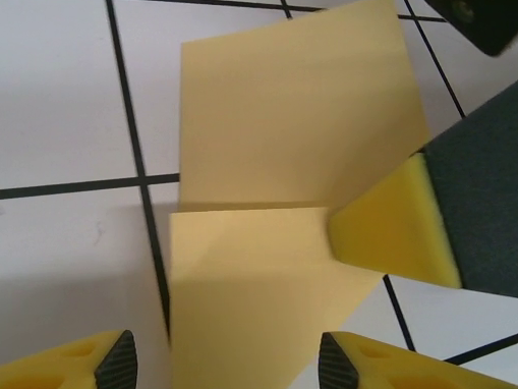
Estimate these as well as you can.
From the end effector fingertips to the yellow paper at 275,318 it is 6 centimeters.
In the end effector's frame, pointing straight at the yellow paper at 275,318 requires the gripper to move down.
